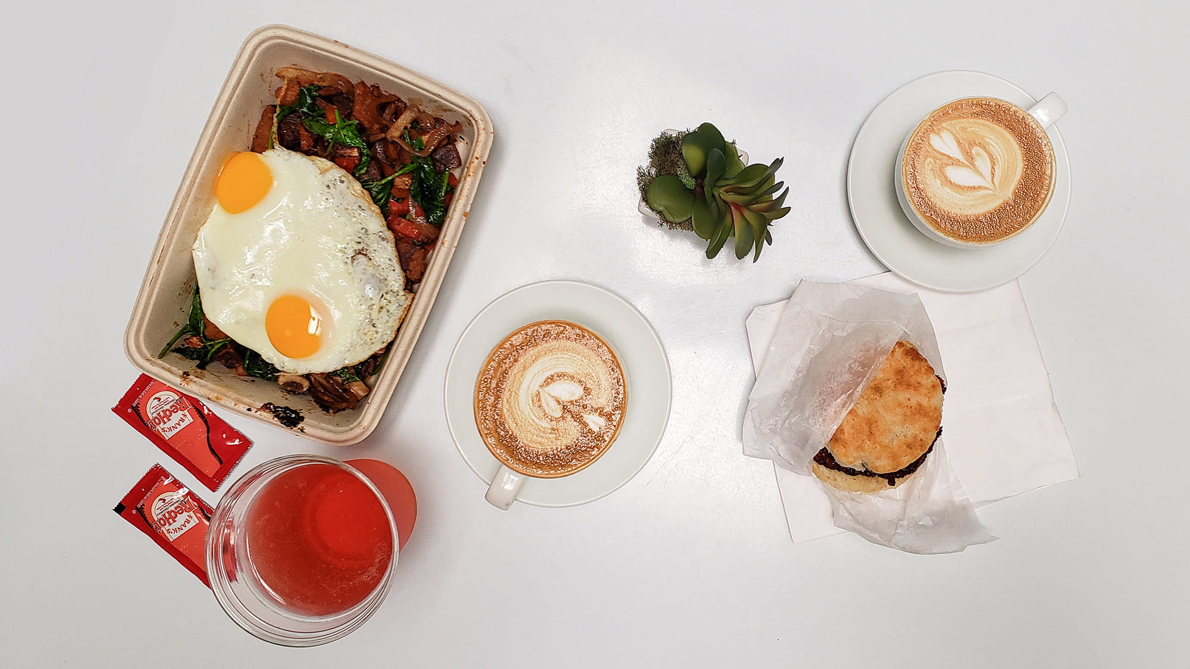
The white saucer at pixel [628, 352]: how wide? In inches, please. 5.7 in
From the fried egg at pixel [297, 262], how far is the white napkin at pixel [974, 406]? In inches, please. 17.8 in
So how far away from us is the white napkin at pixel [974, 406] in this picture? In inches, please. 19.6 in
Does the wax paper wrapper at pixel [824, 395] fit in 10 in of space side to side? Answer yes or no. yes
